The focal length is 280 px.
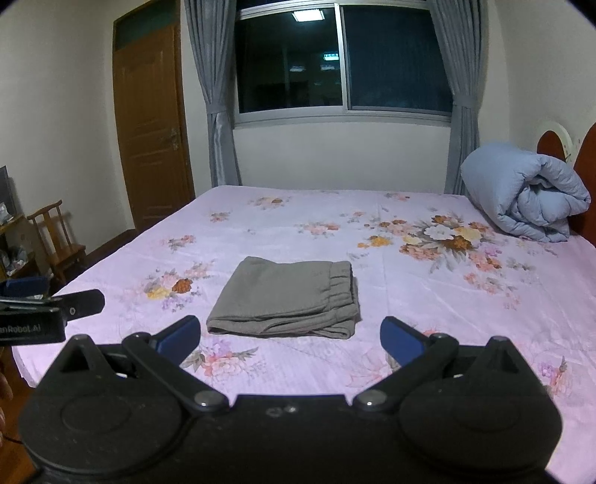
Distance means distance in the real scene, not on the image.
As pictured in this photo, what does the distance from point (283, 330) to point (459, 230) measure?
76.1 centimetres

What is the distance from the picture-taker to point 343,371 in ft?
1.377

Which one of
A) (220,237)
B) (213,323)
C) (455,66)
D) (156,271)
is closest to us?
(213,323)

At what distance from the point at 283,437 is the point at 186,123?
2301mm

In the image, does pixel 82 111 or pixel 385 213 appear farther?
pixel 82 111

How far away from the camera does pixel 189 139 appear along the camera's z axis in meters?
1.962

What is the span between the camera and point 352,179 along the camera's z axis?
71.70 inches

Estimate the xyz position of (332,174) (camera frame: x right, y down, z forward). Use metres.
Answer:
(0.273, -0.552, 1.842)

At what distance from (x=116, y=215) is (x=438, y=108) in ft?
9.554

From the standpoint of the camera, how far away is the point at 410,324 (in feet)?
1.630

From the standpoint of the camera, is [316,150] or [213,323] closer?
[213,323]

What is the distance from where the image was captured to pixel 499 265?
0.648m

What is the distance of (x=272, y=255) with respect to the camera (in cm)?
81.3

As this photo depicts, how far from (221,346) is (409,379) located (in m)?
0.470

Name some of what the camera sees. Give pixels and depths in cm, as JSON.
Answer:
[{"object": "pants", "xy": [287, 298], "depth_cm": 54.8}]

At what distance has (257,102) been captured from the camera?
1811 mm

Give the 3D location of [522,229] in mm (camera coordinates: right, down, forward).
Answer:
(863, -94, 770)

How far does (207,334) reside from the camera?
20.25 inches
